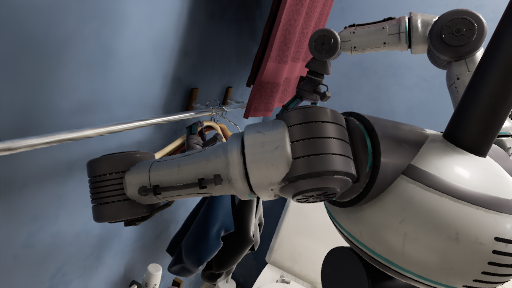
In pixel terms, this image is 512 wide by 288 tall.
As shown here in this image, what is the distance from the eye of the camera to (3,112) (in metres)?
0.426

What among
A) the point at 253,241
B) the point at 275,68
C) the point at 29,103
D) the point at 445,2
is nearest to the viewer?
the point at 29,103

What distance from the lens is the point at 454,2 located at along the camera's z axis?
124.2 cm

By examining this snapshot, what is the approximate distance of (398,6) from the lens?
1.303 metres

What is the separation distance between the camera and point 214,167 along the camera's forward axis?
0.366m

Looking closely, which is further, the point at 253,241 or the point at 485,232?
the point at 253,241

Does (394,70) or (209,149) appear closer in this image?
(209,149)

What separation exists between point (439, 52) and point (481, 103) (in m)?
0.225

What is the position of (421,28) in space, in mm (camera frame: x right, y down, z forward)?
(284, -198, 596)

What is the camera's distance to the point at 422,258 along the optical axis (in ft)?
1.150

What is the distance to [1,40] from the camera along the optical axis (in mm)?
392

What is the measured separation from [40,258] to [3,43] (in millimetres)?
370

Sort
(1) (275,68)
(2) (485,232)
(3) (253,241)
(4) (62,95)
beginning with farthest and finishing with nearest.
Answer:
(3) (253,241) > (1) (275,68) > (4) (62,95) > (2) (485,232)

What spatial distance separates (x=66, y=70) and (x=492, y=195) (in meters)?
0.547

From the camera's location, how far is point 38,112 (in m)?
0.473

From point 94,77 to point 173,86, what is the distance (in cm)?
23.6

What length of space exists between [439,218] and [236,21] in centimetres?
75.3

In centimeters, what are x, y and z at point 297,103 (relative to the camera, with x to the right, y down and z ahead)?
(8.4, -8.2, 69.9)

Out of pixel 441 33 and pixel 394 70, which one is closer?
pixel 441 33

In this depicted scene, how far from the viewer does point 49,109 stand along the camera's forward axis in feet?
1.598

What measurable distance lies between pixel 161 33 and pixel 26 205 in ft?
1.207

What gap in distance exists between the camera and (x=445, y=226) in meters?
0.340

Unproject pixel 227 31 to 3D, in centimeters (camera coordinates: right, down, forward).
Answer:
(-7.4, -29.4, 90.7)
